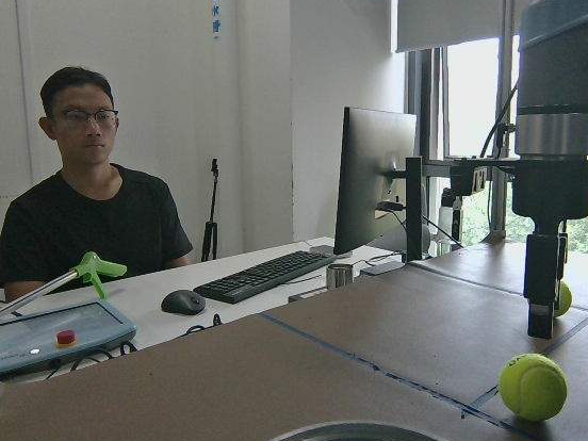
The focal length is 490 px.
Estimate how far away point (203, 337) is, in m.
0.728
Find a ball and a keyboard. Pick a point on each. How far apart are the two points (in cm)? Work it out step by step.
Ball: pixel (534, 385), depth ≈ 49.7 cm
Keyboard: pixel (263, 276), depth ≈ 131.5 cm
Offset across the image ≈ 40.0 cm
Depth offset = 131.5 - 49.7 = 81.8 cm
Straight-line distance = √(offset across the image² + depth offset²) = √(40.0² + 81.8²) = 91.1 cm
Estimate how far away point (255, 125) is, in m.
2.594
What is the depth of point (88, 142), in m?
1.320
